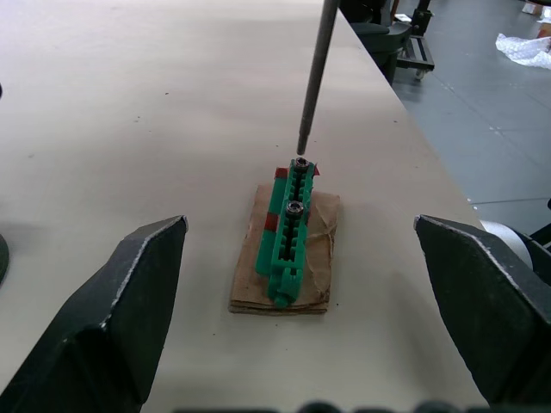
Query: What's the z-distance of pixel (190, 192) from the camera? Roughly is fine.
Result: The depth is 12 cm.
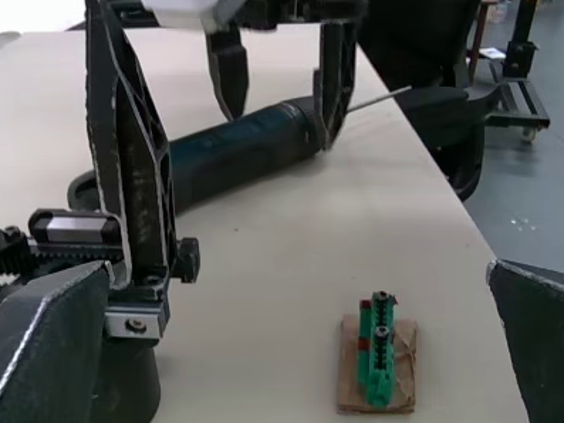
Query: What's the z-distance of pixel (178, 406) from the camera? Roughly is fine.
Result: The depth is 20 cm.
